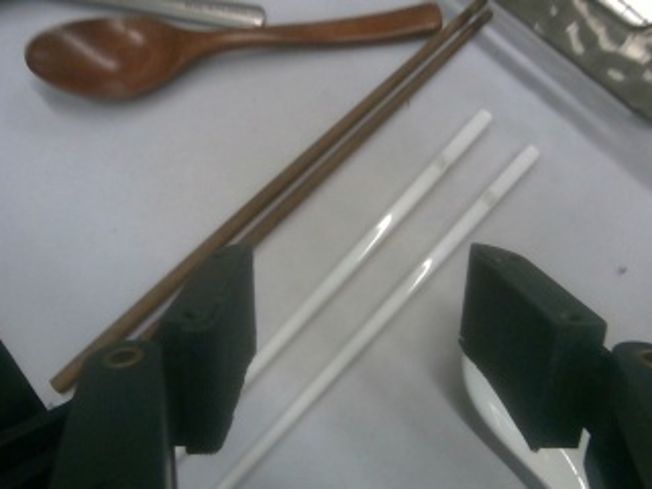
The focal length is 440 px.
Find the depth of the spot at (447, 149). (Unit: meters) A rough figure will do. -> 0.19 m
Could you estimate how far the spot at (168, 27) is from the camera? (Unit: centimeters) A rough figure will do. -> 19 cm
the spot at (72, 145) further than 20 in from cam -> Nope
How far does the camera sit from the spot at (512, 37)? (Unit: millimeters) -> 207 mm
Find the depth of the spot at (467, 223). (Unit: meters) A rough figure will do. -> 0.18 m
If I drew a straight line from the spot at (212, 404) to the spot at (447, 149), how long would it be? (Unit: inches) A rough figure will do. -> 6 in
